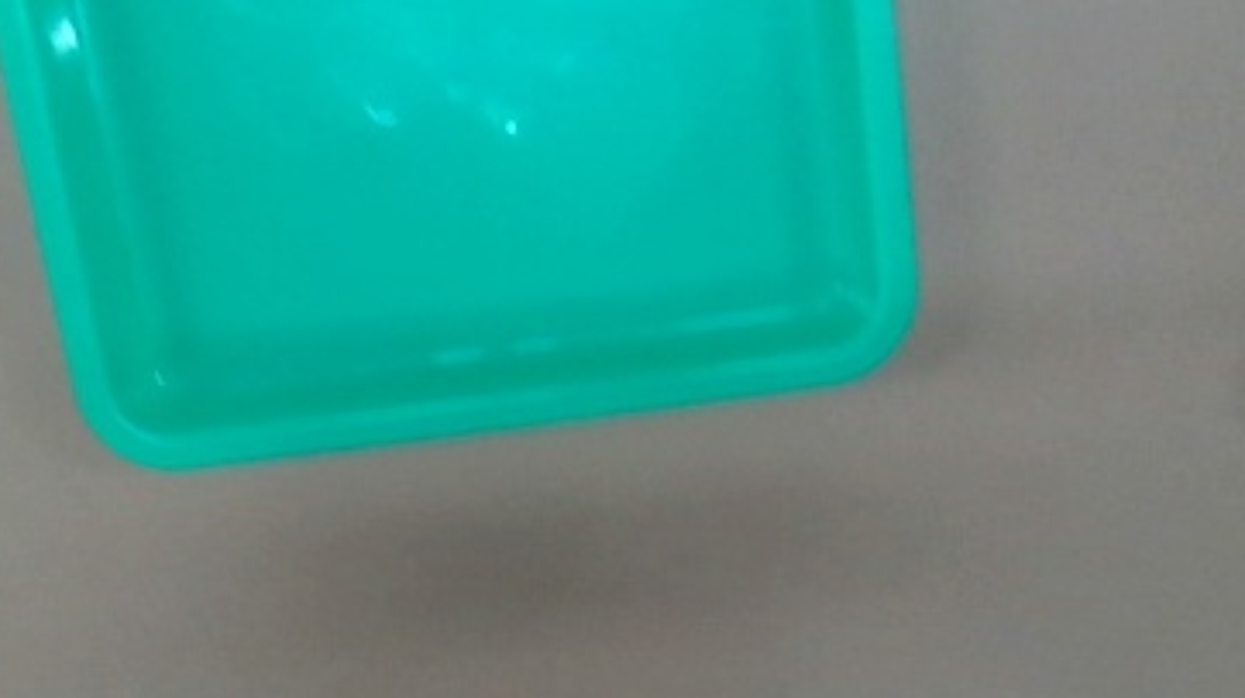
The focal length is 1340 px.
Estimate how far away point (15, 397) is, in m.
0.556
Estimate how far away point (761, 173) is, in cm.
53.1
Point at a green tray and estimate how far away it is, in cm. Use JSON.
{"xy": [455, 70], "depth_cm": 52.3}
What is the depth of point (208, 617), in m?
0.578
